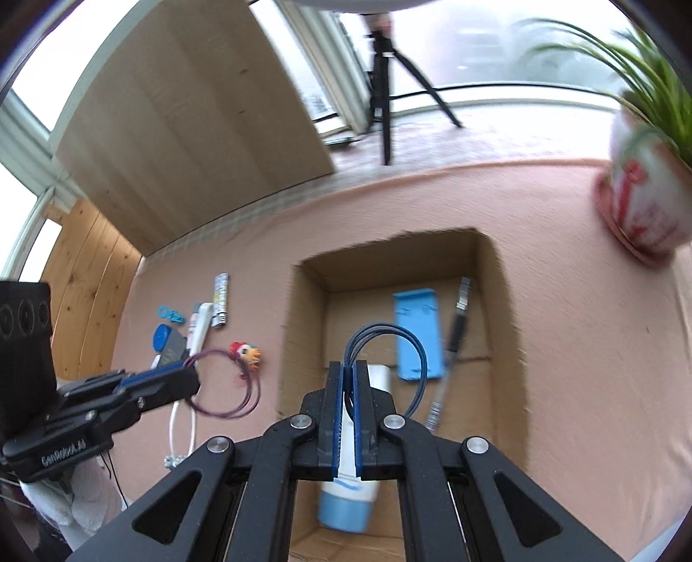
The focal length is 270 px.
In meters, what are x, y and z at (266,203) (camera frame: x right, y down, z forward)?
(-0.134, -0.159, 0.408)

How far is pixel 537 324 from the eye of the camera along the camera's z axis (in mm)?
195

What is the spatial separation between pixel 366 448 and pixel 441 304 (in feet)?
0.609

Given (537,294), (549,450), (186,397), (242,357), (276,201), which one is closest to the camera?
(186,397)

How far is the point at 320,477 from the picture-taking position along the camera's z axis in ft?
0.212

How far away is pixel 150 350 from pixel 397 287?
442mm

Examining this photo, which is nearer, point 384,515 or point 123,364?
point 384,515

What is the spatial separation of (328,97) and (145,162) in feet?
1.155

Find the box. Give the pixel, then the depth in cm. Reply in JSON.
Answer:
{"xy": [303, 329], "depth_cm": 23.3}

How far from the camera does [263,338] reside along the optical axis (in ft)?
0.976

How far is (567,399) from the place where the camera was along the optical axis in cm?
15.9

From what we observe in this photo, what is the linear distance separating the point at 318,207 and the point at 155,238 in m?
0.433

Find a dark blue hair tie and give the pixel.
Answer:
(381,327)

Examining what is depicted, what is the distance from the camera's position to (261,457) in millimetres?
61

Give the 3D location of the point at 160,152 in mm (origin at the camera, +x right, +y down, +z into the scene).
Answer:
(-321, -253, 323)

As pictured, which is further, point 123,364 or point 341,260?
point 123,364

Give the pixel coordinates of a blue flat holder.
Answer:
(418, 329)

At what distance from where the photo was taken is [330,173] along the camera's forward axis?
0.378m

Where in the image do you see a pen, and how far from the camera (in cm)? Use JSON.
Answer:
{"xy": [454, 346], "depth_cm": 20.7}

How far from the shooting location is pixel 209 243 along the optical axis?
1.395ft

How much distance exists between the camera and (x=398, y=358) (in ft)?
0.726
